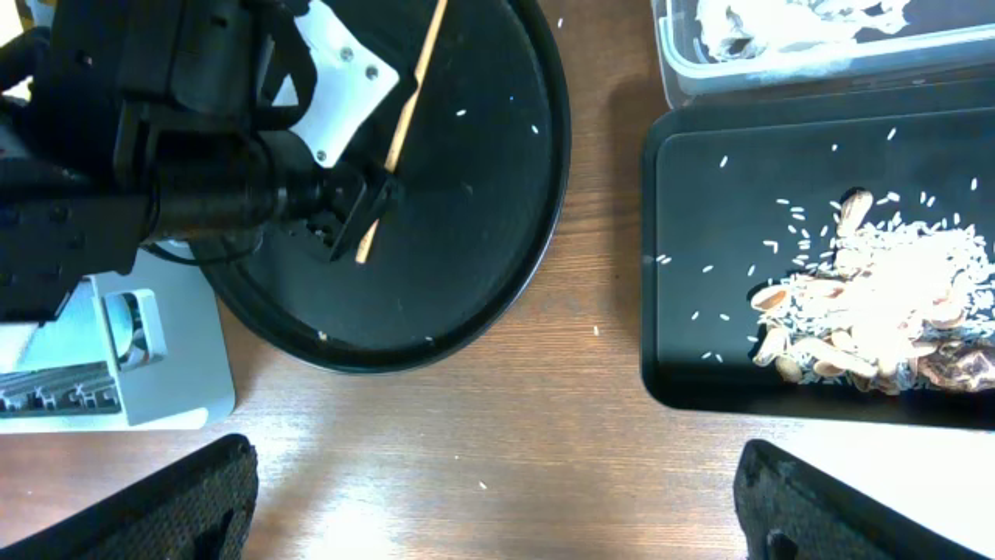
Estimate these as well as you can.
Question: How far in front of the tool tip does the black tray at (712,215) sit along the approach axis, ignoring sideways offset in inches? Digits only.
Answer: 10.1

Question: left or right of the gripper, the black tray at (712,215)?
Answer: right

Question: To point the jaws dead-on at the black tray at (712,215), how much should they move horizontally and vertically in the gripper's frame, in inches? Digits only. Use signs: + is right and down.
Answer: [5.8, 1.2]

